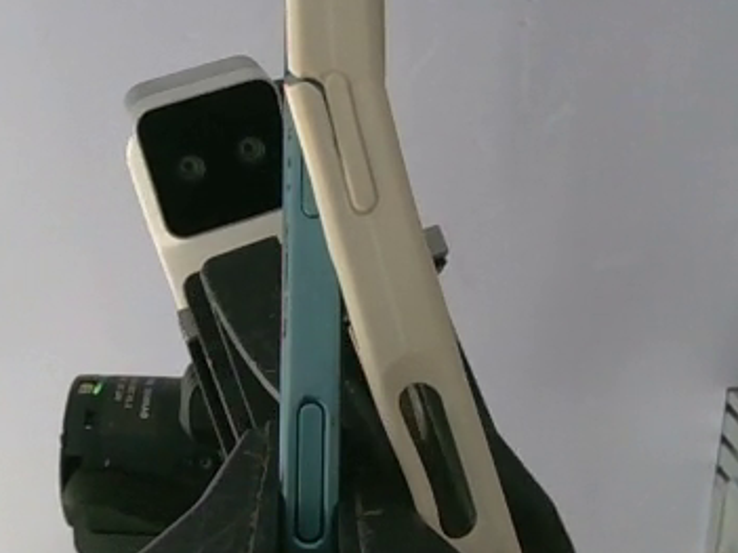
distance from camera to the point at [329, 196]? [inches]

4.3 in from the camera.

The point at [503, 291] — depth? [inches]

About 26.7 in from the camera.

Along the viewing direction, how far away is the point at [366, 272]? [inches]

Somewhere near 4.4 in.

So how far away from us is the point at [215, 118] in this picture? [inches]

10.2 in, roughly.

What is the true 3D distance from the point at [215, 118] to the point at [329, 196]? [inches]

About 6.2 in.

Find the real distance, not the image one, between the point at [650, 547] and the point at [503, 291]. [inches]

It comes to 11.3 in.

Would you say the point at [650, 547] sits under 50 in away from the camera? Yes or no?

yes

